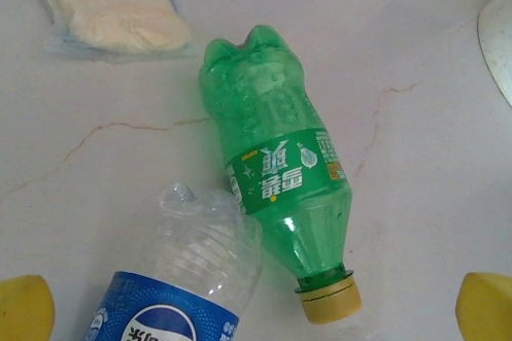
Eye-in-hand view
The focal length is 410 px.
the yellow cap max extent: 3 cm
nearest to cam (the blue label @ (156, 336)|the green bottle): the blue label
